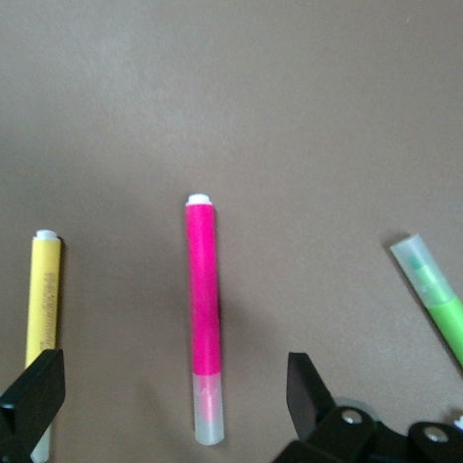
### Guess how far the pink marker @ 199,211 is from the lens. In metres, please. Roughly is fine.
0.21 m.

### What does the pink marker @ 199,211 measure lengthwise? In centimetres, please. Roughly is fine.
13 cm.

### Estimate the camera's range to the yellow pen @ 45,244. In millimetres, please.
221 mm.

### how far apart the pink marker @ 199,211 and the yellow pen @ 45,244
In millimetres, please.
92 mm.

